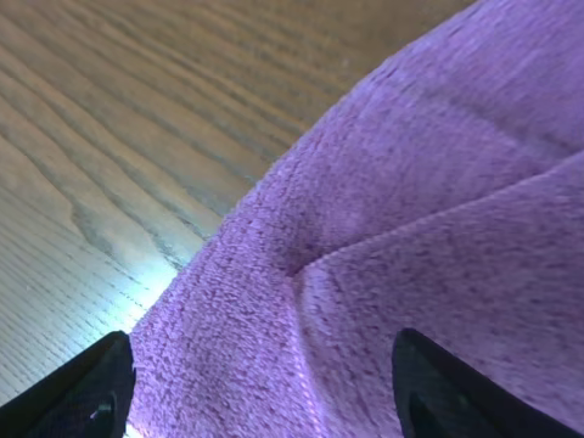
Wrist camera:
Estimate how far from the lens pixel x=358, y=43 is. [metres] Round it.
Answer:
0.15
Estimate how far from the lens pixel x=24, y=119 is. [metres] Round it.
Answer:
0.18
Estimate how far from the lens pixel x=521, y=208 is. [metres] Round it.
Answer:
0.13
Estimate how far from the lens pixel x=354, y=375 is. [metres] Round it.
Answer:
0.13
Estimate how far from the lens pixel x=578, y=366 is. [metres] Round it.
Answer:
0.13
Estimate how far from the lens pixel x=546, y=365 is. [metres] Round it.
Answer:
0.13
